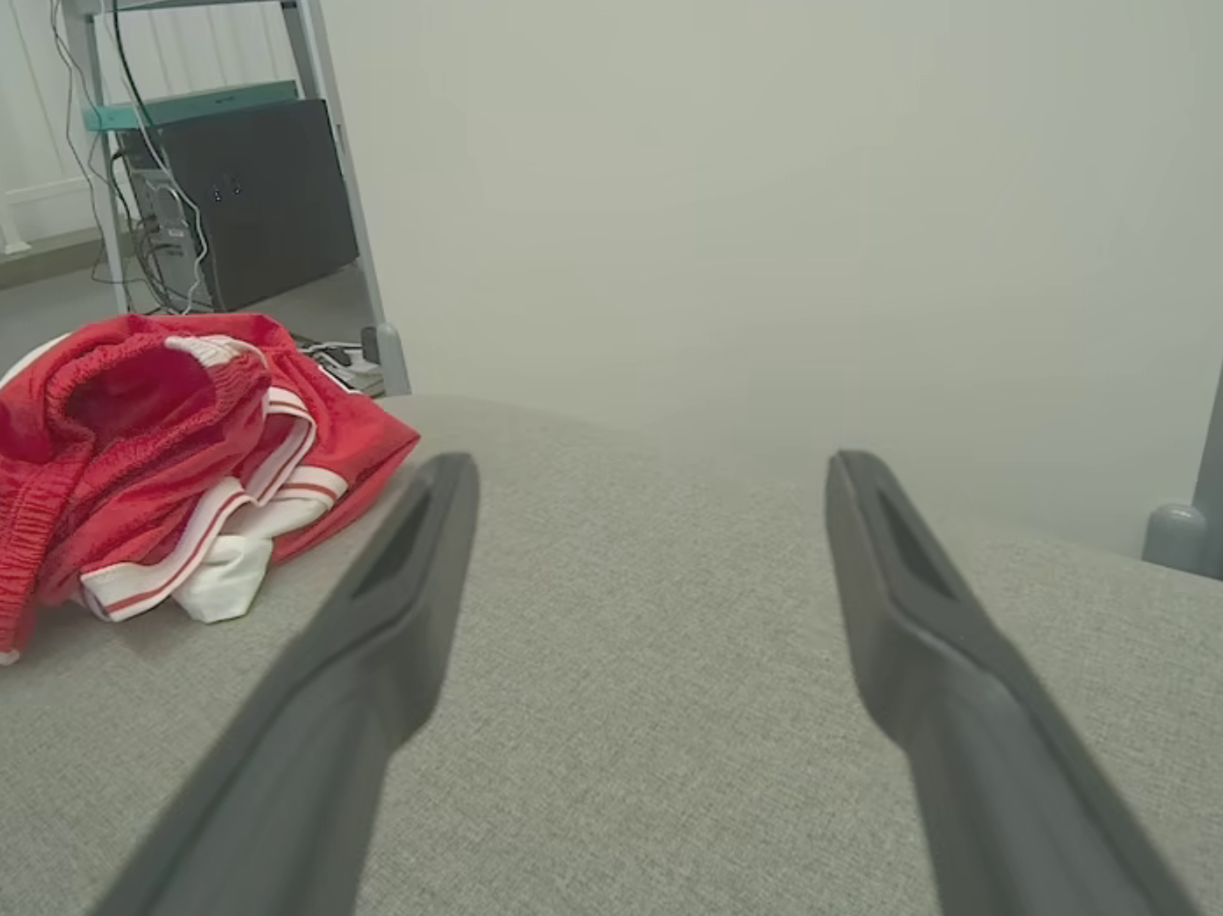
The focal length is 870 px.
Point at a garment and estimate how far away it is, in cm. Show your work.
Location: (130, 470)
Opposite edges: (13, 662), (280, 326)
Size in pixels = √((280 - 13)² + (662 - 326)²) = 429 px
True size ≈ 20.8 cm
Distance = focal length × true size / size in pixels = 870 × 20.8 / 429 = 42.2 cm
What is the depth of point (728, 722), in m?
0.31
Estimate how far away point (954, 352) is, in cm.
72.0
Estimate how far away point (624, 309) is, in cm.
92.9
